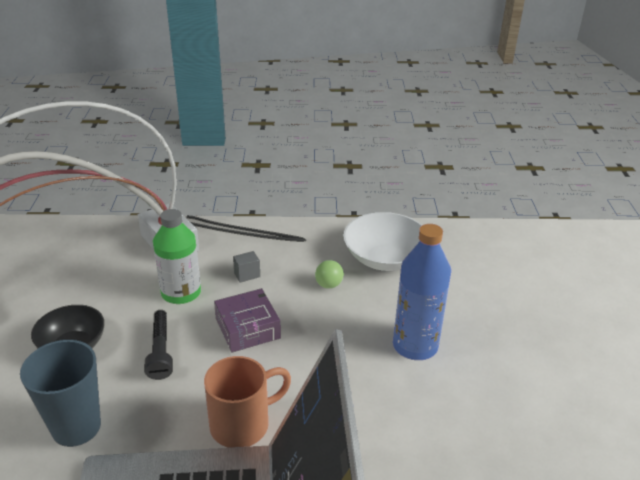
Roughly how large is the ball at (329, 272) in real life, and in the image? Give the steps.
Physical span ≈ 4.3 cm
Endpoints: (329, 260), (329, 288)
Span in pixels = 288 − 260 = 28 px
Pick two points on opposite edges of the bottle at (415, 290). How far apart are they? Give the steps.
Physical span ≈ 6.4 cm
Endpoints: (399, 288), (447, 295)
Span in pixels = √((447 − 399)² + (295 − 288)²) = 49 px
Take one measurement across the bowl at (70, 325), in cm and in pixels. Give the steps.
Physical span ≈ 9.4 cm
Endpoints: (33, 326), (103, 325)
Span in pixels = √((103 − 33)² + (326 − 325)²) = 70 px
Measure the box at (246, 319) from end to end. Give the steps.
Physical span ≈ 8.1 cm
Endpoints: (220, 327), (275, 311)
Span in pixels = √((275 − 220)² + (327 − 311)²) = 57 px
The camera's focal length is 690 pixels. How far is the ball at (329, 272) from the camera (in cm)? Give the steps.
Depth = focal length × physical span ÷ span in pixels = 690 × 4.3 ÷ 28 = 106.0 cm
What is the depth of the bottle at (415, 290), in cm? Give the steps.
Depth = focal length × physical span ÷ span in pixels = 690 × 6.4 ÷ 49 = 90.1 cm
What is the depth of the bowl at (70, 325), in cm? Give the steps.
Depth = focal length × physical span ÷ span in pixels = 690 × 9.4 ÷ 70 = 92.7 cm
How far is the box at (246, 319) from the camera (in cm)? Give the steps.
Depth = focal length × physical span ÷ span in pixels = 690 × 8.1 ÷ 57 = 98.1 cm
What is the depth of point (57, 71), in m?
3.492
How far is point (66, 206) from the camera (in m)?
2.530
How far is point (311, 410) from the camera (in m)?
0.731
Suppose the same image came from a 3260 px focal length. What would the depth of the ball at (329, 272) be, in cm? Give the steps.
Depth = focal length × physical span ÷ span in pixels = 3260 × 4.3 ÷ 28 = 500.6 cm
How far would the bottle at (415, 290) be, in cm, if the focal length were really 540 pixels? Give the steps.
Depth = focal length × physical span ÷ span in pixels = 540 × 6.4 ÷ 49 = 70.5 cm
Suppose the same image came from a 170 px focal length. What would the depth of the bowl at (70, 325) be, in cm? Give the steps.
Depth = focal length × physical span ÷ span in pixels = 170 × 9.4 ÷ 70 = 22.8 cm
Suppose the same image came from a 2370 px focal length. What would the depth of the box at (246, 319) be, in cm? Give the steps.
Depth = focal length × physical span ÷ span in pixels = 2370 × 8.1 ÷ 57 = 336.8 cm
